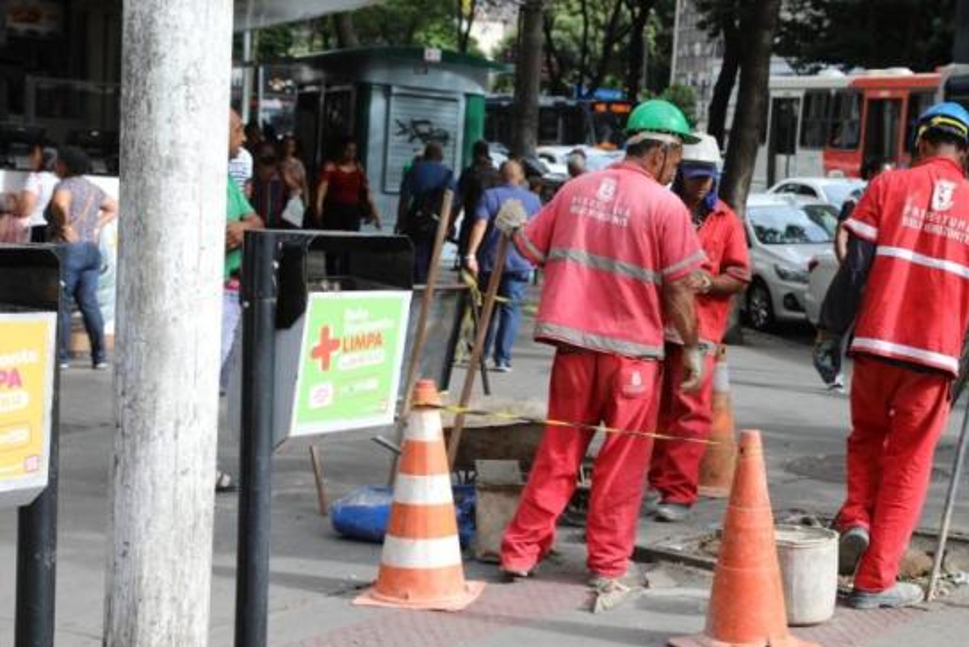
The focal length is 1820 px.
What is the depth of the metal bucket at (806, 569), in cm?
665.6
